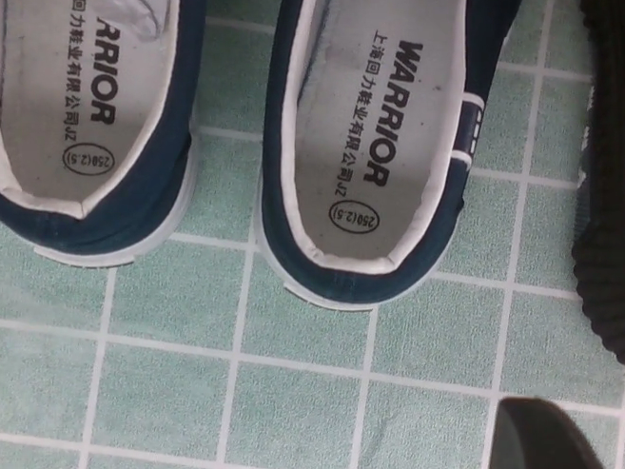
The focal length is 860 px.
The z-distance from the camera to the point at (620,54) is 0.289 m.
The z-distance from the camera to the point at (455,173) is 0.252 m.
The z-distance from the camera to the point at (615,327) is 0.302 m.
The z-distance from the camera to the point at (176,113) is 0.249 m.
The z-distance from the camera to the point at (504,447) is 0.110 m.
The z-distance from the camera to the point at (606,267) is 0.300 m.
